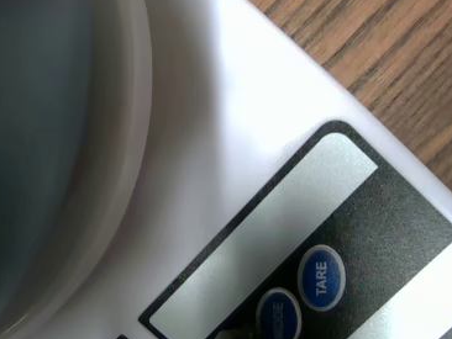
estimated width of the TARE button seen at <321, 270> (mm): 11
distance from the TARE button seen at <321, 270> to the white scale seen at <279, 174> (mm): 24
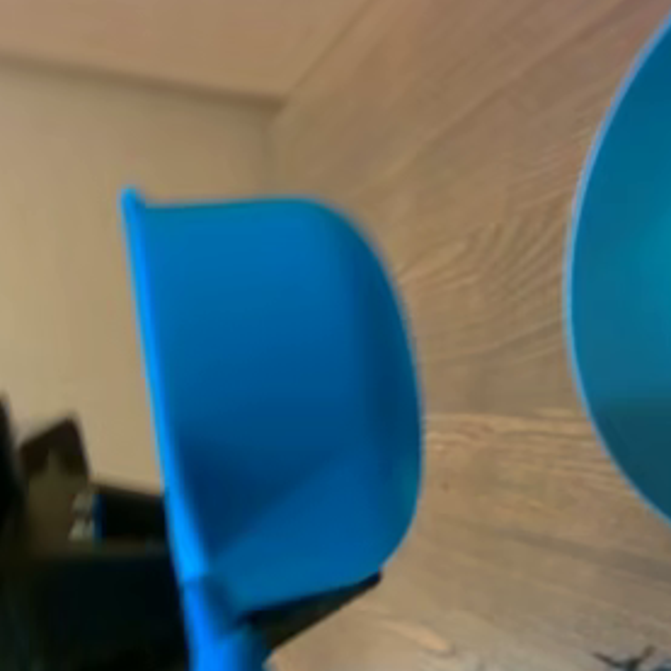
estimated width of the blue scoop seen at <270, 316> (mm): 44
